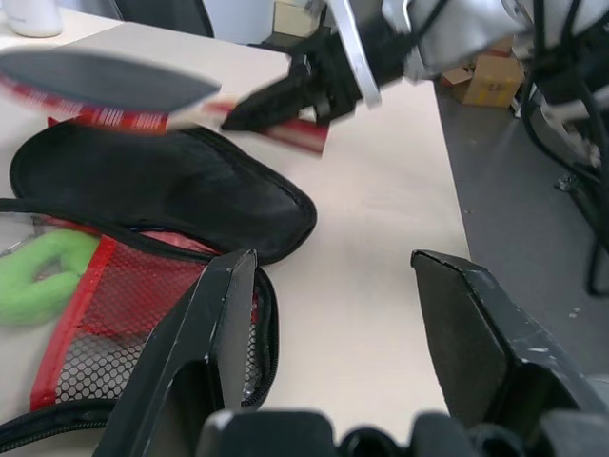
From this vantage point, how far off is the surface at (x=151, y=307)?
Somewhere near 22.8 cm.
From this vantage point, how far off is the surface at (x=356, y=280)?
Somewhere near 28.2 cm.
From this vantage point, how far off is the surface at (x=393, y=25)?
Somewhere near 23.2 cm.
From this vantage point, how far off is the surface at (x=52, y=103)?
Somewhere near 20.8 cm.
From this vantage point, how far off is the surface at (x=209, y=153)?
Somewhere near 36.8 cm.
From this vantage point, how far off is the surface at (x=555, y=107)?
Somewhere near 25.5 cm.
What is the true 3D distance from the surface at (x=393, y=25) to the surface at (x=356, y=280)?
approx 17.4 cm
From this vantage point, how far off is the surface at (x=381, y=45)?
I'd say 23.5 cm.
